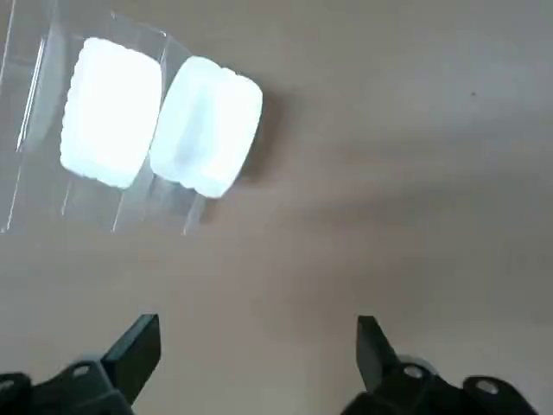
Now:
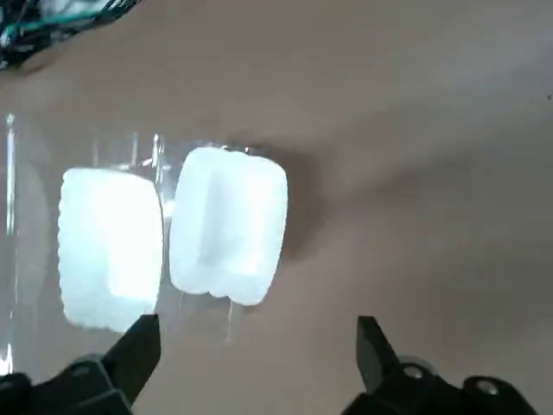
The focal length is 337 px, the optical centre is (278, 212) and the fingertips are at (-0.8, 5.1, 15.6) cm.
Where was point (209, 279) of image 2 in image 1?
[181, 173]
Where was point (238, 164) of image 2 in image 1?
[224, 81]
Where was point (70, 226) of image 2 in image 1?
[80, 88]
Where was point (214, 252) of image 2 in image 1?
[187, 154]
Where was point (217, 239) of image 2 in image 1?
[191, 144]
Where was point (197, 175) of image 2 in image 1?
[188, 83]
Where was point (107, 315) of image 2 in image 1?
[95, 171]
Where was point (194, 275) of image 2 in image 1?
[170, 166]
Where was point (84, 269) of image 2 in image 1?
[83, 132]
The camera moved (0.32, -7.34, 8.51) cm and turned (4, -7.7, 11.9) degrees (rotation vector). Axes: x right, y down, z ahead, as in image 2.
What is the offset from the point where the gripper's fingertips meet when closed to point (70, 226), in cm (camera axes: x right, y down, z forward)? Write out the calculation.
In image 1: (80, 88)
Lens distortion: small
With the camera's turn undone = (80, 88) rotated by (-4, 7.7, -11.9) degrees = (123, 156)
Shift in y = 156 − 226 = -70 px
Pixels from centre = 156 − 212 = -56 px
Depth = (focal length × move down − pixels from centre × move ahead) ÷ shift = (337 × (-7.34) − (-56) × 8.51) ÷ (-70) = (-2473.58 − (-476.56)) ÷ (-70) = -1997.02 ÷ (-70) = 28.5 cm
Right of the camera ≈ -17.8 cm
Down from the camera ≈ 1.2 cm
Offset = (right, down, depth) − fingertips = (-17.8, 1.2, 28.5) − (-0.8, 5.1, 15.6) = (-17.0, -3.9, 12.9) cm
Is that point where the fingertips would close? no
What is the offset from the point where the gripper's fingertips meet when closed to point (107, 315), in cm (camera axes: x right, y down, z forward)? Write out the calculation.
In image 1: (95, 171)
Lens distortion: small
With the camera's turn undone = (95, 171) rotated by (-4, 7.7, -11.9) degrees = (148, 228)
Shift in y = 228 − 315 = -87 px
Pixels from centre = 228 − 212 = 16 px
Depth = (focal length × move down − pixels from centre × move ahead) ÷ shift = (337 × (-7.34) − 16 × 8.51) ÷ (-87) = (-2473.58 − 136.16) ÷ (-87) = -2609.74 ÷ (-87) = 30.0 cm
Right of the camera ≈ -15.4 cm
Down from the camera ≈ 9.3 cm
Offset = (right, down, depth) − fingertips = (-15.4, 9.3, 30.0) − (-0.8, 5.1, 15.6) = (-14.6, 4.2, 14.4) cm
Is that point where the fingertips would close? no
